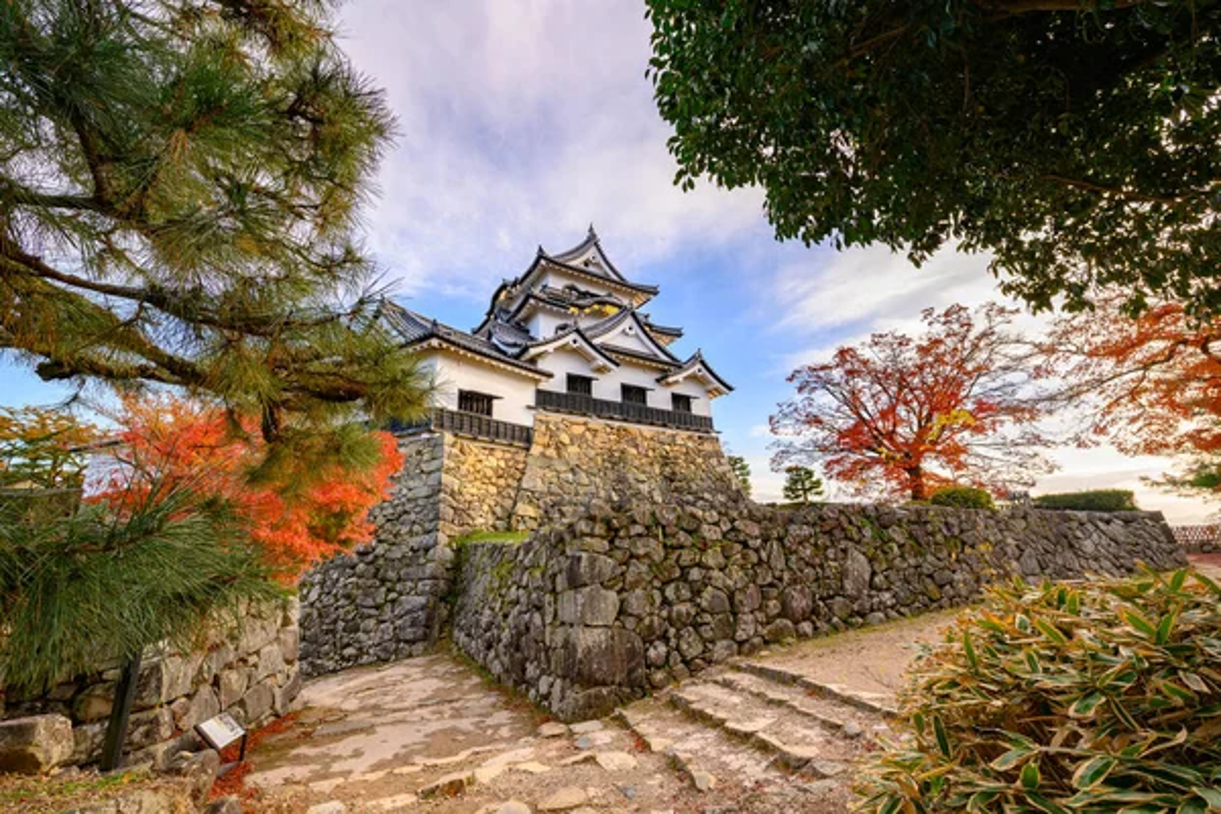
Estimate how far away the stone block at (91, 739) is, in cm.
338.7
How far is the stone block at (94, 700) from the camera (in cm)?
348.8
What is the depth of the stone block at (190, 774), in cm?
243.0
